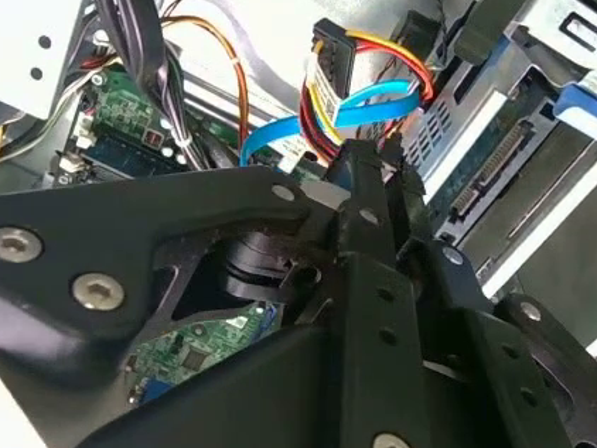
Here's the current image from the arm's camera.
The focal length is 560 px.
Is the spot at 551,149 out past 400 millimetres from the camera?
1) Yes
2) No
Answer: 2)
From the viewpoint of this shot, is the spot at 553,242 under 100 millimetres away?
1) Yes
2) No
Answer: 2)
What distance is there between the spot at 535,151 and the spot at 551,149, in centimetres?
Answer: 0.5 centimetres
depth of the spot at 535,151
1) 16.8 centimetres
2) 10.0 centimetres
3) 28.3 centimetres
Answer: 1)
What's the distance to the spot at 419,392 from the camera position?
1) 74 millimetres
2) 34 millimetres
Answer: 1)
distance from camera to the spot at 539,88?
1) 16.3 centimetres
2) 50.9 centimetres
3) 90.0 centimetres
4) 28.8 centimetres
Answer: 1)
